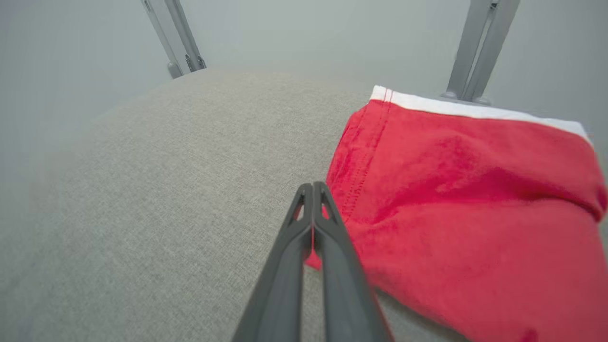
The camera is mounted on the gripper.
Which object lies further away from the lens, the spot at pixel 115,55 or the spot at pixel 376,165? spot at pixel 115,55
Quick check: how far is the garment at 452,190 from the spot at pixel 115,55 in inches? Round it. 41
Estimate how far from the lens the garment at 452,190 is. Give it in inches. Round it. 6
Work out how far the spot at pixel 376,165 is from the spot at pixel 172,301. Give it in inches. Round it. 6
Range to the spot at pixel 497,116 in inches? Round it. 6
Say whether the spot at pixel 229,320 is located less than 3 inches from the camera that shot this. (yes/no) no
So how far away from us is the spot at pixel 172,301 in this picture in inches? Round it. 6
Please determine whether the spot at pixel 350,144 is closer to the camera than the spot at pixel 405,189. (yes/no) no
